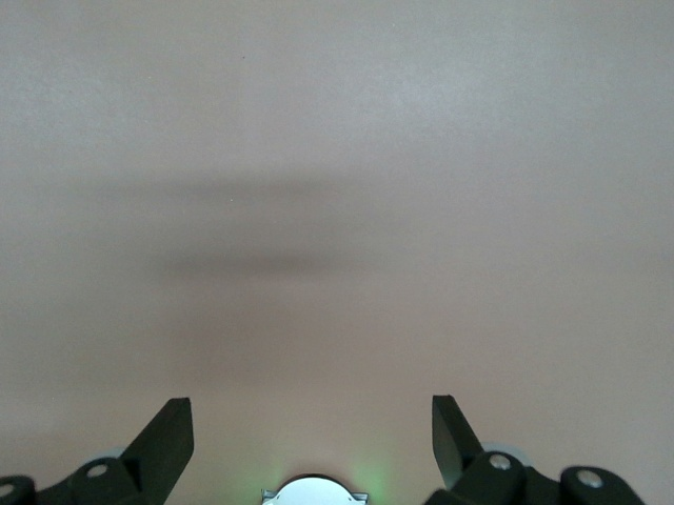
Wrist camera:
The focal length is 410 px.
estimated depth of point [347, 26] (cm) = 50.1
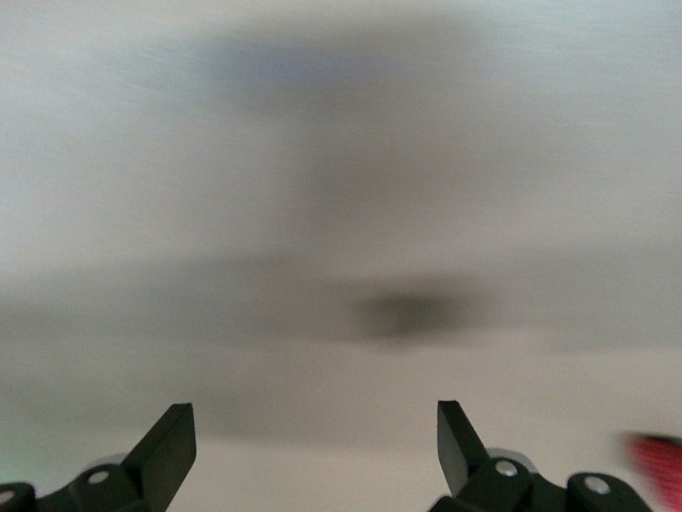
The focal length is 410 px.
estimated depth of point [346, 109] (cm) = 16.1
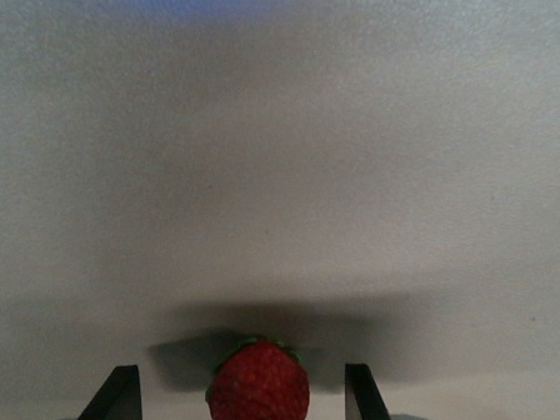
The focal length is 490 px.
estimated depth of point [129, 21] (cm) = 11.4
